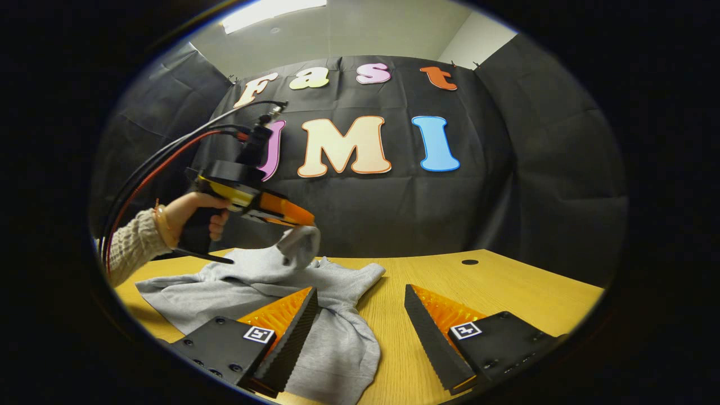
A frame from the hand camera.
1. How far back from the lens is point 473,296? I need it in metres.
0.264 metres.
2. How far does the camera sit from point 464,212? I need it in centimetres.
62.6 centimetres.
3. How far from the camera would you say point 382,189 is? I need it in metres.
0.664 metres.
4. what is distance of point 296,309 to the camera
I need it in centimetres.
10.1 centimetres.
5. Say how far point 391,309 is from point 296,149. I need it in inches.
28.8 inches.
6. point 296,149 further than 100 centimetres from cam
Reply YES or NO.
NO.
